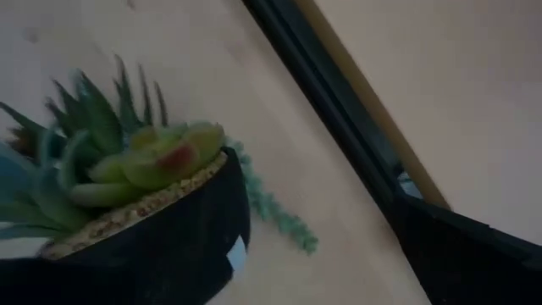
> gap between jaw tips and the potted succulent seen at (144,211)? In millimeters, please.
56mm
